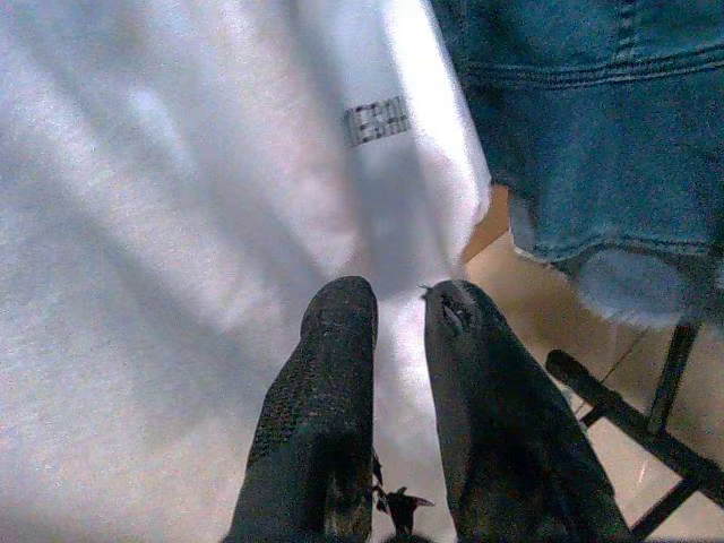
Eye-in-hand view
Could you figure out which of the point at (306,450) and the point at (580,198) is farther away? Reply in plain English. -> Measured from the camera, the farther of the point at (306,450) and the point at (580,198) is the point at (580,198).
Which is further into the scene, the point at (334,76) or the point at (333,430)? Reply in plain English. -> Of the pair the point at (334,76) and the point at (333,430), the one farther out is the point at (334,76).
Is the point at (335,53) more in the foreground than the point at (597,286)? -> Yes.
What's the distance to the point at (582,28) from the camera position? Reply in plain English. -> The distance between the lens and the point at (582,28) is 26.6cm.
